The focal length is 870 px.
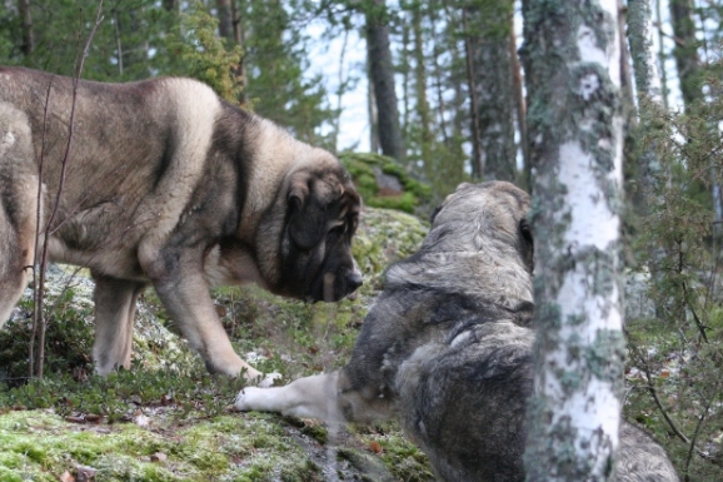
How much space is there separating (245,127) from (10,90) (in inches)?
67.0

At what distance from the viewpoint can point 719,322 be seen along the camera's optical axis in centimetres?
556

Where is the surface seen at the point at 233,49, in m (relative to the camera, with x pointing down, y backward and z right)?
(-2.38, -10.83, -1.59)

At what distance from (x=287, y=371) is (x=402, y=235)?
547cm

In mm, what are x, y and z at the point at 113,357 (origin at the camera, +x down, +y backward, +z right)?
(859, -6442, -1833)

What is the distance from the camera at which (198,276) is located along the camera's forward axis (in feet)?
20.1

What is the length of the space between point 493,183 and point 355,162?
861 cm

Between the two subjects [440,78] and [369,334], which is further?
[440,78]

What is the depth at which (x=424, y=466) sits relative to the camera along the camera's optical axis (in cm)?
569

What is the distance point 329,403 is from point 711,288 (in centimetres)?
261

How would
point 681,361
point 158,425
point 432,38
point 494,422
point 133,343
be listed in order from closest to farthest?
point 494,422 → point 158,425 → point 681,361 → point 133,343 → point 432,38

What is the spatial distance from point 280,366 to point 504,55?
34.6 ft

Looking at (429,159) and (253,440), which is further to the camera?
(429,159)

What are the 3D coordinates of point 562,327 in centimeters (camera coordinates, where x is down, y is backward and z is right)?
(28, -278, 64)

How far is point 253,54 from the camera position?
628 inches

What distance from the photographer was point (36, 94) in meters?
5.71

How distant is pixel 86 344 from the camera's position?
6.71m

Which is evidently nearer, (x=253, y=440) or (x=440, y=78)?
(x=253, y=440)

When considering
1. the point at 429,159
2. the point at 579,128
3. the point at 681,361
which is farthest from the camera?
the point at 429,159

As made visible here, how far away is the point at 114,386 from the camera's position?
5.45 metres

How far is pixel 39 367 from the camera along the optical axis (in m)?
5.48

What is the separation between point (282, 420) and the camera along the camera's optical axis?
5.35 meters

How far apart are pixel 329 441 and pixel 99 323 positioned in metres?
2.21
